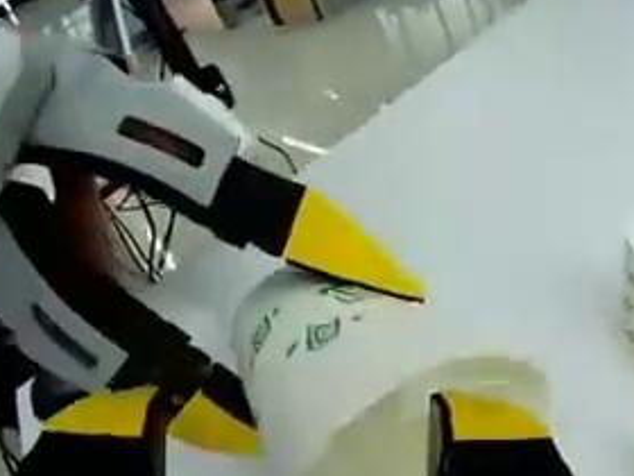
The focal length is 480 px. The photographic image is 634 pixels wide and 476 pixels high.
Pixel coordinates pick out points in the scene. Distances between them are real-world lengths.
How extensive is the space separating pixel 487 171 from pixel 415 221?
0.092m

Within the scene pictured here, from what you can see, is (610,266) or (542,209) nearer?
(610,266)

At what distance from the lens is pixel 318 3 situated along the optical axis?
13.397 ft

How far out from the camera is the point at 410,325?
0.105 m

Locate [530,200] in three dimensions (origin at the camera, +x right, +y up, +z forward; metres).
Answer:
(0.187, 0.028, 0.385)

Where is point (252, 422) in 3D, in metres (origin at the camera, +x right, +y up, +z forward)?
(-0.019, -0.058, 0.140)

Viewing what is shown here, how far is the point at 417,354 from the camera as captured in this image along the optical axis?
9.4 cm

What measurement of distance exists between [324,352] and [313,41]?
4.175 meters

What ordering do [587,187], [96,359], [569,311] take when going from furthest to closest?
[587,187] > [569,311] > [96,359]

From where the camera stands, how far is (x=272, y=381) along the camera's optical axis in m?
0.110

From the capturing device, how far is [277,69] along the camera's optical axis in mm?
3665

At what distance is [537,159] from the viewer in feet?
1.389

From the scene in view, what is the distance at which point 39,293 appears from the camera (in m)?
0.126

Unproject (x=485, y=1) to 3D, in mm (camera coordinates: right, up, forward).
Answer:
(1275, 1697, 3026)

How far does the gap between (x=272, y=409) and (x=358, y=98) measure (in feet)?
8.424

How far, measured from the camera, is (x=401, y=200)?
0.465 meters

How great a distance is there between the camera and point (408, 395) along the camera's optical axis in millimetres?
88

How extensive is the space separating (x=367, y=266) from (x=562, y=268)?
25.1 cm

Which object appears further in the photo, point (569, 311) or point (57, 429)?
point (569, 311)

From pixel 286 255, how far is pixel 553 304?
24.7 centimetres

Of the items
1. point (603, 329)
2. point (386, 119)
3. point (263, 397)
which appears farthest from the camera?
point (386, 119)

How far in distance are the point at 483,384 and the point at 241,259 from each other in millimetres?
415

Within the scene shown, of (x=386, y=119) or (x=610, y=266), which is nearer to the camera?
(x=610, y=266)
